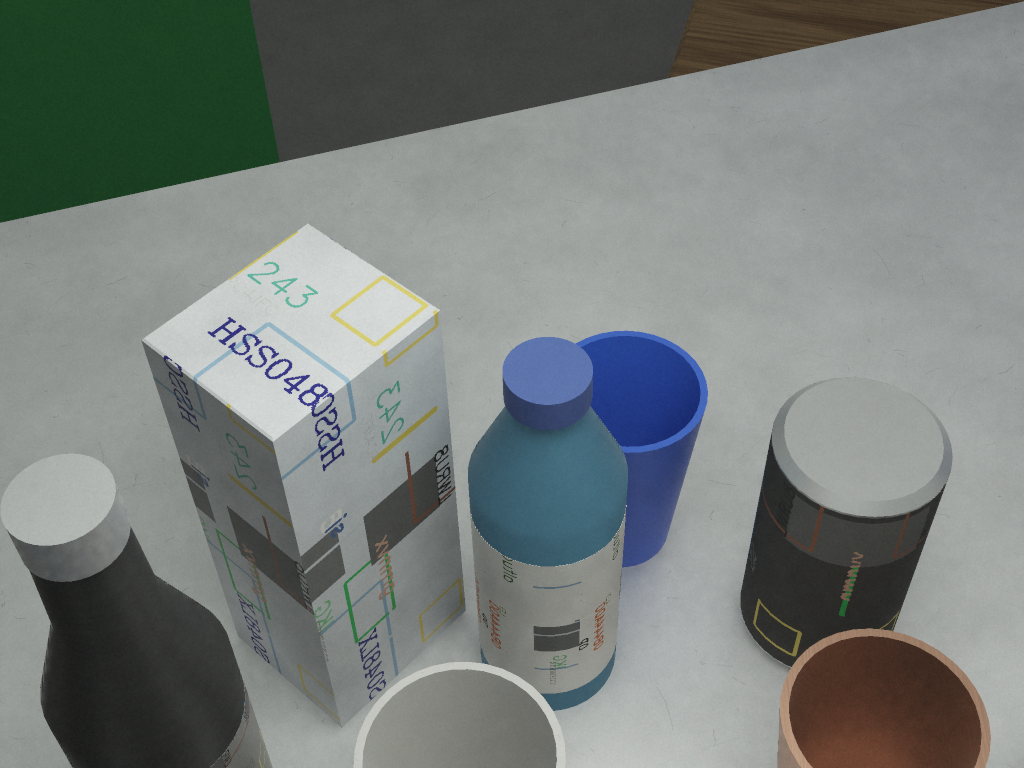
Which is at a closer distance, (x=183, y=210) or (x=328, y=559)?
(x=328, y=559)

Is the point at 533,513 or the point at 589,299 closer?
the point at 533,513

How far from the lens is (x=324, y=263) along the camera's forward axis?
0.48 metres

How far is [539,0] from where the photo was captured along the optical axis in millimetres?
2333

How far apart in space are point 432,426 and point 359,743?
0.372ft

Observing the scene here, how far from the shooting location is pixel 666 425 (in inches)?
23.92

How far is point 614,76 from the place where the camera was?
2193mm

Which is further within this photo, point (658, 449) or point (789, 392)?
point (789, 392)

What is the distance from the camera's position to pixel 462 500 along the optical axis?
0.65 metres

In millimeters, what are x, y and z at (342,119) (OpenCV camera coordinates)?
(-260, -406, 2137)

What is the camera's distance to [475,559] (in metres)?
0.53

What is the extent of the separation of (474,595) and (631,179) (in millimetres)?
289

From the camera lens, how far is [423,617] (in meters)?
0.58

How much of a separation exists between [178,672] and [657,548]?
0.874 feet

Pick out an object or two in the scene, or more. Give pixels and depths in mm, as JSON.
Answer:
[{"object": "bottle", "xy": [123, 634], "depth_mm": 394}]

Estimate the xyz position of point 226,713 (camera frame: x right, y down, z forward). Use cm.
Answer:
(-8.9, 10.3, 43.6)

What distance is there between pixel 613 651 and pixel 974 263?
0.32 m

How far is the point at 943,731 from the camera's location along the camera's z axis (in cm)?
48.8
